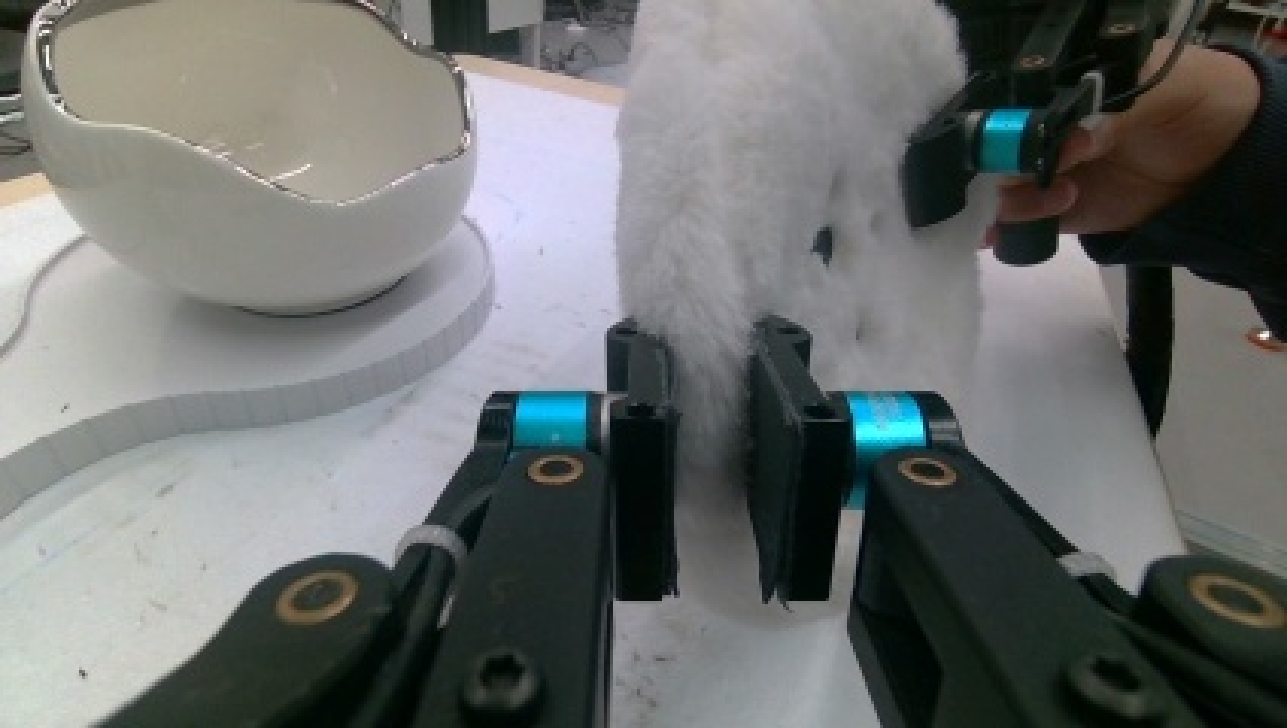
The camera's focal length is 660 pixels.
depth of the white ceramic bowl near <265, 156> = 11 in
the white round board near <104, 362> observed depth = 8 in
